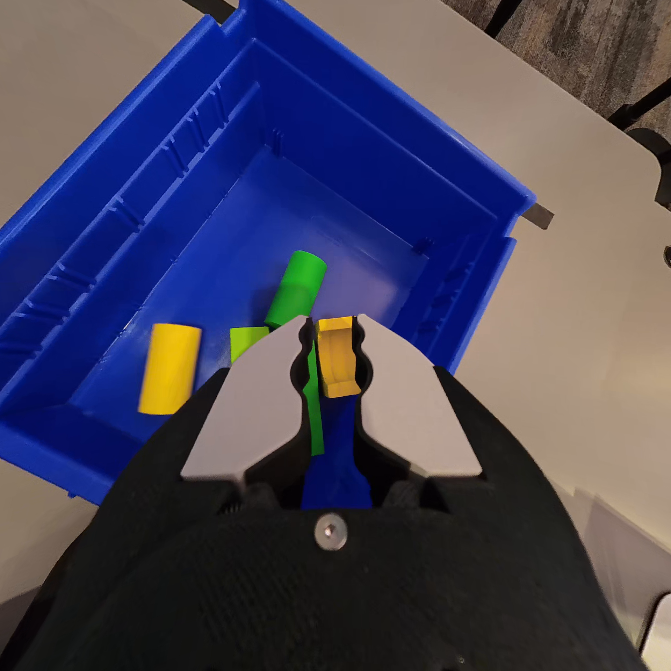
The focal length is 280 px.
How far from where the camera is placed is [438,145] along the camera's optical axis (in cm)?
18.0

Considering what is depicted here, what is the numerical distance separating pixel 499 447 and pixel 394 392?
2.9cm

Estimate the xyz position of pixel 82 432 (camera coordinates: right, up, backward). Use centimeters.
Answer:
(-16.5, -6.4, -18.4)

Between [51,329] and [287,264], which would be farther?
[287,264]

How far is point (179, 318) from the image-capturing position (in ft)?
0.733

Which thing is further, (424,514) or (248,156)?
(248,156)

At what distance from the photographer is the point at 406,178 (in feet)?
0.694

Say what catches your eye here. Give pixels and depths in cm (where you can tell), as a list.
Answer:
- yellow arch (336,357): 22.7 cm
- bin (363,120): 19.1 cm
- green cylinder (296,287): 21.2 cm
- lighter green block (247,343)
- yellow cylinder (168,368): 18.8 cm

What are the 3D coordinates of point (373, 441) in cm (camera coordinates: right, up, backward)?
(1.0, -2.7, -7.1)

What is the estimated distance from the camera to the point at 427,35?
0.302 meters

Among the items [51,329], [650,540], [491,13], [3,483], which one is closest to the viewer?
[51,329]

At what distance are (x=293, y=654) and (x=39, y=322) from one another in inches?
7.78

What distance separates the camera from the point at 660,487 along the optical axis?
1.107ft

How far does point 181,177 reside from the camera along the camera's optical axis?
0.608ft

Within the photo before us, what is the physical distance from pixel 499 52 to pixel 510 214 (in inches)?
11.13

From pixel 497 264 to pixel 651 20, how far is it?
8.605ft

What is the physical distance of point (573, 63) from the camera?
1.345 meters

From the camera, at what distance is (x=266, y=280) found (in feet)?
0.787
